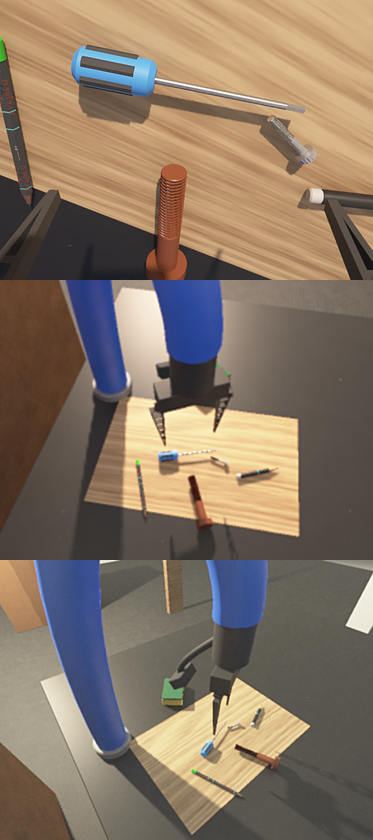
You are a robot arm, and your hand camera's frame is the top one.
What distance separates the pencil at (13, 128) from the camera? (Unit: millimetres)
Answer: approximately 194 millimetres
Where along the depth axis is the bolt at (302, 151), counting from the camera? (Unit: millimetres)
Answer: approximately 192 millimetres
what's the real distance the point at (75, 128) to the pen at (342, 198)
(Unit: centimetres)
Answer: approximately 17.2 centimetres
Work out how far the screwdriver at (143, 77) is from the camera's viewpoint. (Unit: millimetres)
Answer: approximately 159 millimetres
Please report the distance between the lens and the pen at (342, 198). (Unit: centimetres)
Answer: approximately 21.2 centimetres
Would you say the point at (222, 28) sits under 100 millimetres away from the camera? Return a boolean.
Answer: false
